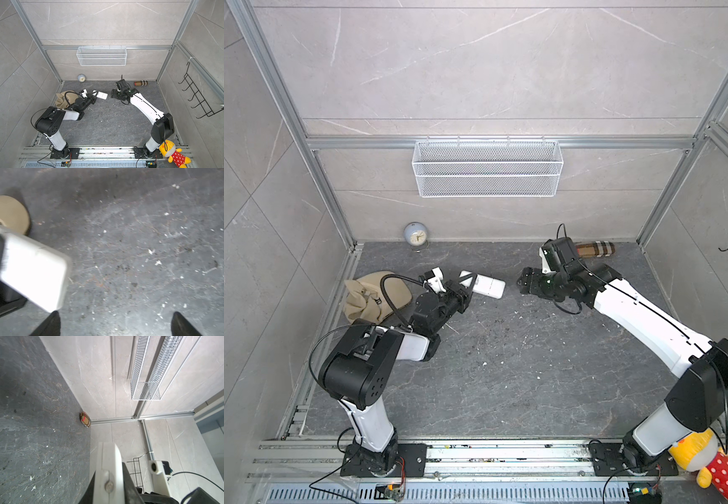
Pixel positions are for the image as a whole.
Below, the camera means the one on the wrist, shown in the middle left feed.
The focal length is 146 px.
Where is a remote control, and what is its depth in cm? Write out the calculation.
Pixel: (33, 270)
Edges: (14, 290), (37, 242)
Span in pixels = √((37 - 14)² + (290 - 242)²) = 53 px
Real span ≈ 5.5 cm
Depth = focal length · real span / span in pixels = 146 · 5.5 / 53 = 15.2 cm
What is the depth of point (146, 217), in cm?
30.2
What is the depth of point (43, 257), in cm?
14.5
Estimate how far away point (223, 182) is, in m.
0.253
